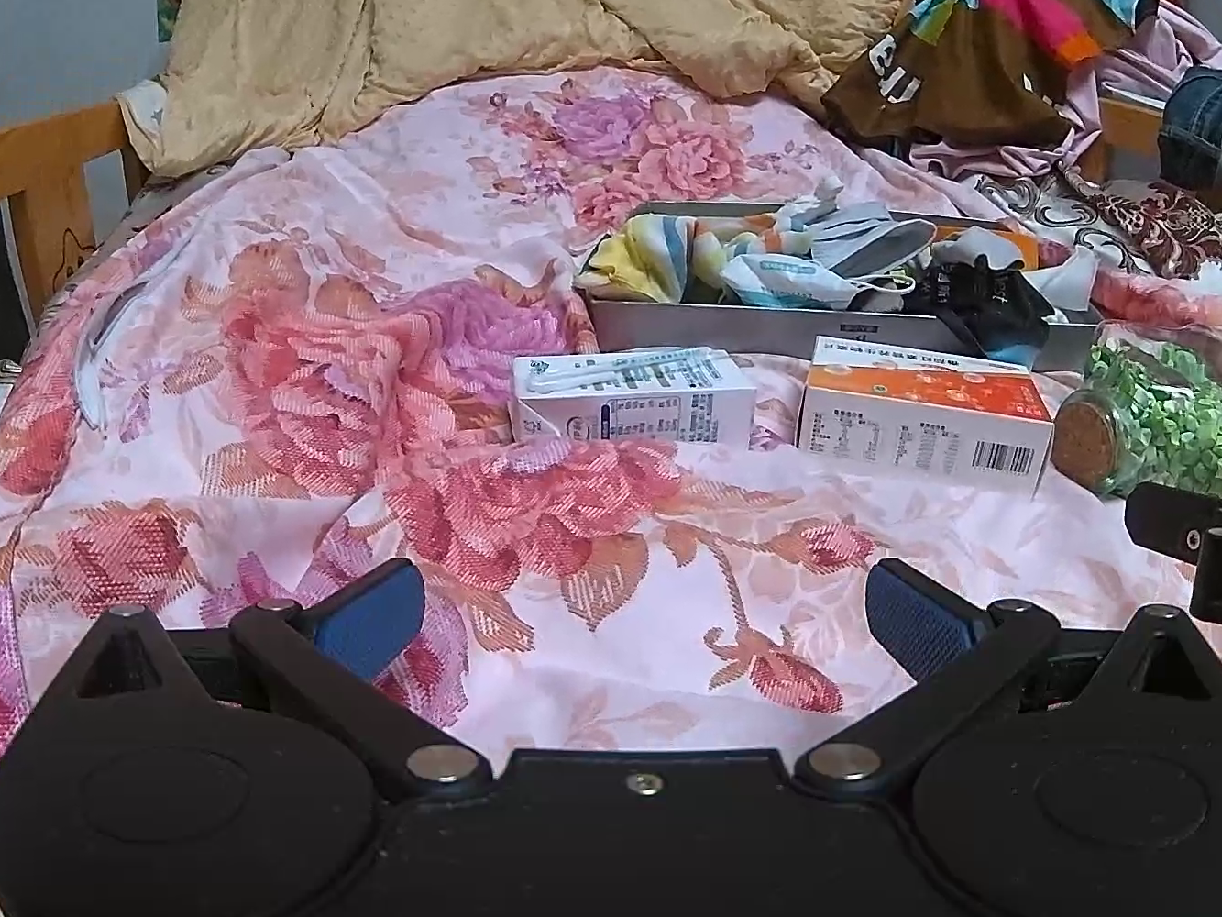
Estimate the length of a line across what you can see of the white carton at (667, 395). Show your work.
Real size ≈ 11.4 cm
Endpoints: (511, 390), (755, 398)
Apparent size = √((755 - 511)² + (398 - 390)²) = 244 px
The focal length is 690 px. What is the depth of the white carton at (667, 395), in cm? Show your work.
Depth = focal length · real size / apparent size = 690 · 11.4 / 244 = 32.2 cm
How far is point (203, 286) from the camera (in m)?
0.284
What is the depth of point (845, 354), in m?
0.355
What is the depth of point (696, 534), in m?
0.237
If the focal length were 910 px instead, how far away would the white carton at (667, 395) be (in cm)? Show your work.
Depth = focal length · real size / apparent size = 910 · 11.4 / 244 = 42.5 cm
